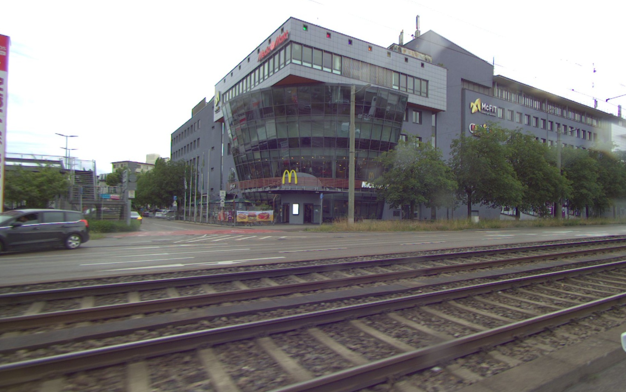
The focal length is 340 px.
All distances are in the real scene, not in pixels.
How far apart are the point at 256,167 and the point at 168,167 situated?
53.0ft

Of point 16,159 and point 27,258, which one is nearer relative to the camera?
point 27,258

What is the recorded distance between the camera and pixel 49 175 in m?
22.6

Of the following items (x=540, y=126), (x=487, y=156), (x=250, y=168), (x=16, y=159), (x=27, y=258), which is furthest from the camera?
(x=540, y=126)

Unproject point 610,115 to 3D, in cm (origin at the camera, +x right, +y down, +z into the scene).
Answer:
(6745, -1750, 7785)

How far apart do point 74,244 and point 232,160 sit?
3757cm

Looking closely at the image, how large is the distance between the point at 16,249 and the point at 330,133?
103ft

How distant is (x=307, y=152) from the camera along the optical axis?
40623mm

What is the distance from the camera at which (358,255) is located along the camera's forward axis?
30.8 ft

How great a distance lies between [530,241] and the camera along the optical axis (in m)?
13.8

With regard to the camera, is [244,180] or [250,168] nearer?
[244,180]

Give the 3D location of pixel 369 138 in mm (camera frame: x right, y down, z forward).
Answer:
(6732, -6592, 40739)

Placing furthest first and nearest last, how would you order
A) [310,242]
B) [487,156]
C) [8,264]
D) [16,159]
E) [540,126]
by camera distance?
[540,126]
[487,156]
[16,159]
[310,242]
[8,264]

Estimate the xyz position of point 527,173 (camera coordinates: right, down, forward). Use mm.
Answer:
(23146, -2313, 36923)

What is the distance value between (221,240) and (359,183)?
24759mm

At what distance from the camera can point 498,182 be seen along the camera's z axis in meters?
32.7

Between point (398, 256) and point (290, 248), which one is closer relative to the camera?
point (398, 256)

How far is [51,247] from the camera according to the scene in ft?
45.4

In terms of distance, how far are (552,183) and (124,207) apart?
41918 mm

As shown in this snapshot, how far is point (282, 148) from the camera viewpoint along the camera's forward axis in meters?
40.9

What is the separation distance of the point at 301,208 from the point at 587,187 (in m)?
34.1

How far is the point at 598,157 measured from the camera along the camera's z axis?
48.2 m

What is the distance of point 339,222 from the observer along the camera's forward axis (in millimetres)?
26909
